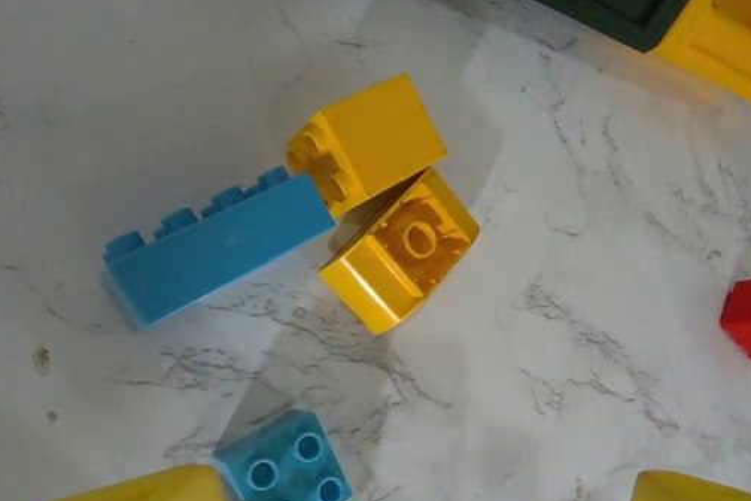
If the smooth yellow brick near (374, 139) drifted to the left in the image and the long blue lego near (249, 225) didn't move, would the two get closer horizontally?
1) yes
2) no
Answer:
1
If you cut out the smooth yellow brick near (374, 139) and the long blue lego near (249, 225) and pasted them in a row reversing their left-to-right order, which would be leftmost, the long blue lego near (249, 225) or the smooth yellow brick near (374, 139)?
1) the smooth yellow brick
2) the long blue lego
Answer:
1
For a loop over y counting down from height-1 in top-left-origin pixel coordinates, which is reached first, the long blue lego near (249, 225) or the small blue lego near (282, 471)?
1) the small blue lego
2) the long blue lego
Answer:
1
